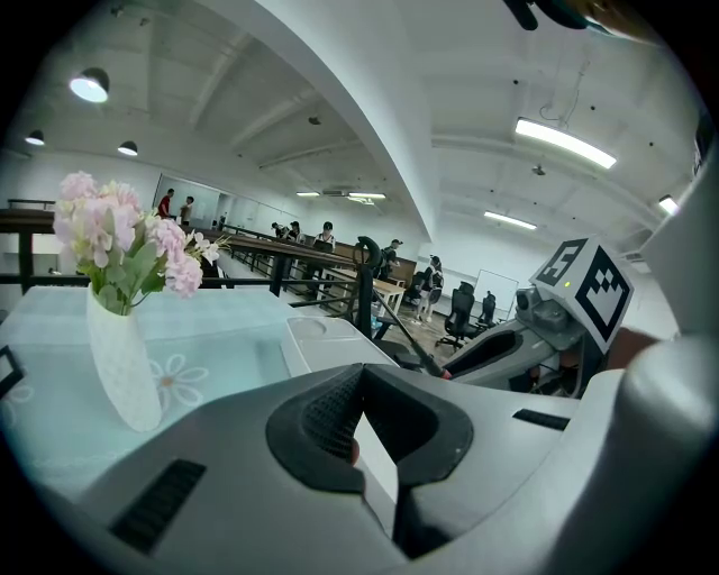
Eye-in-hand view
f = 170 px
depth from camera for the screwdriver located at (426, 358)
roughly 15.4 centimeters
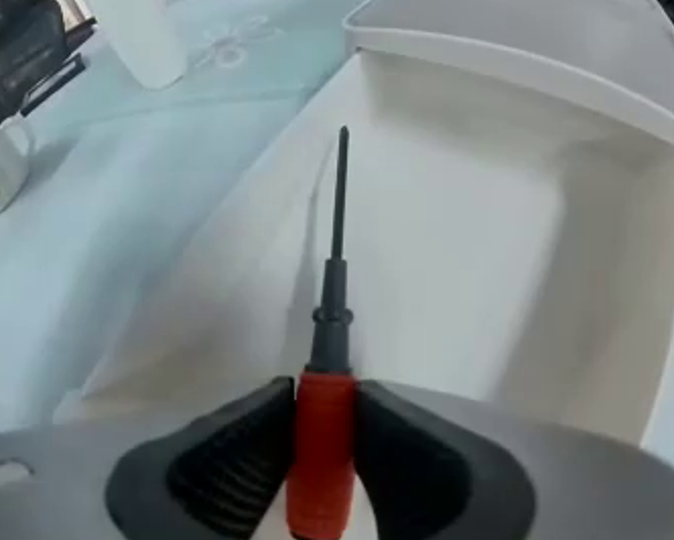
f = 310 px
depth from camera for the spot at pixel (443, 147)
roughly 16.6 centimeters
